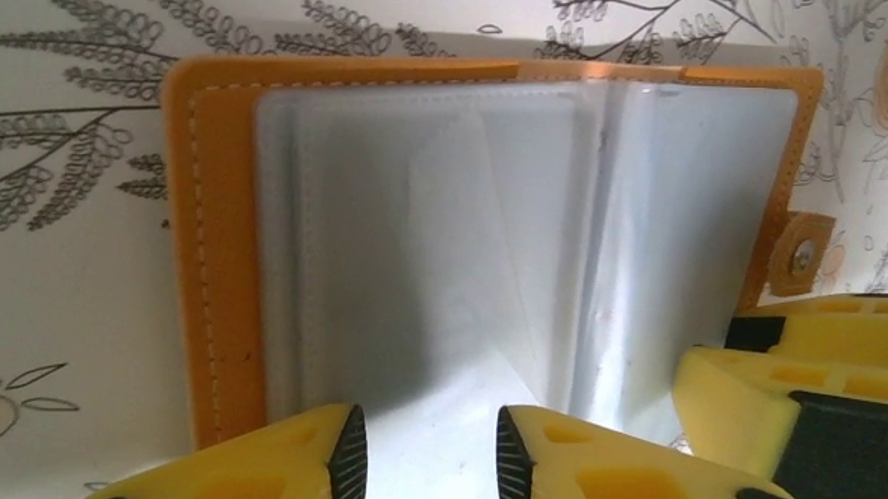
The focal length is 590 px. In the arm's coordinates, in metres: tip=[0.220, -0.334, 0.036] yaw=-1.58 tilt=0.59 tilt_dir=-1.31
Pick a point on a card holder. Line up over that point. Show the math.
Card holder: at (416, 229)
Going straight down, the gripper lands at: (393, 393)
Gap right in the picture ≈ 0.006 m
Gap up in the picture ≈ 0.030 m
Picture right, in the arm's axes = (cos(yaw), sin(yaw)) = (cos(-1.58), sin(-1.58)) = (-0.009, -1.000)
Picture up, in the arm's axes = (-sin(yaw), cos(yaw)) = (1.000, -0.009)
Move = gap right * picture right + gap up * picture up = 0.006 * (-0.009, -1.000) + 0.030 * (1.000, -0.009) = (0.030, -0.006) m
New position = tip + move = (0.220, -0.334) + (0.030, -0.006) = (0.250, -0.340) m
Length of the move = sqrt(0.030^2 + (-0.006)^2) = 0.031 m
Lined up before moving (within 0.02 m)? 0.031 >= 0.02, so no
